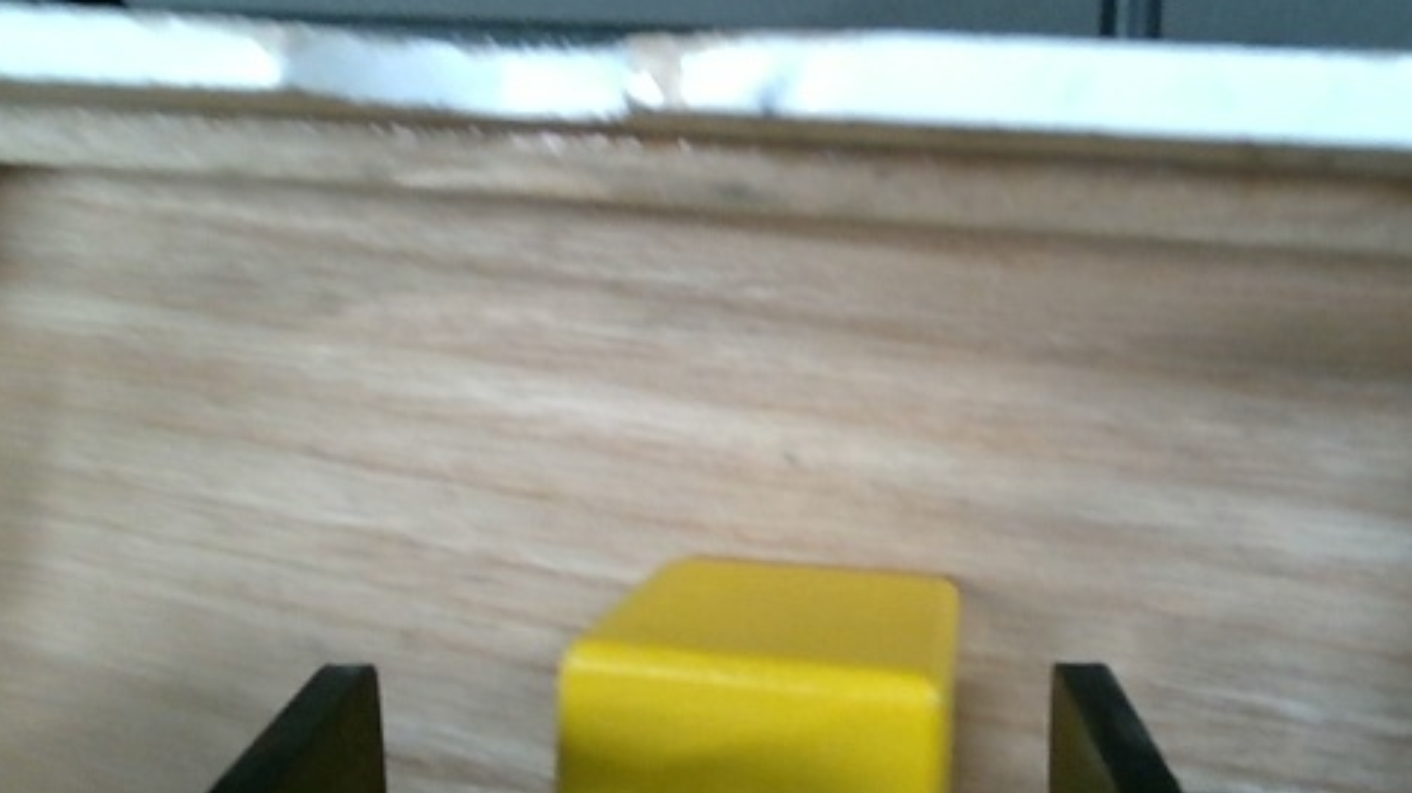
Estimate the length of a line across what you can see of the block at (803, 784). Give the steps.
True size ≈ 4.8 cm
Edge pixels: (559, 779), (950, 788)
Apparent size = √((950 - 559)² + (788 - 779)²) = 391 px
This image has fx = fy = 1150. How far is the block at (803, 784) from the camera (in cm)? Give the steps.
Distance from the camera = focal length × true size / apparent size = 1150 × 4.8 / 391 = 14.1 cm
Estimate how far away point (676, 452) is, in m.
0.189
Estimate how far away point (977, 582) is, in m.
0.182
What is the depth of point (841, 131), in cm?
12.7
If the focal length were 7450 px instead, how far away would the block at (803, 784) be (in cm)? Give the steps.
Distance from the camera = focal length × true size / apparent size = 7450 × 4.8 / 391 = 91.5 cm
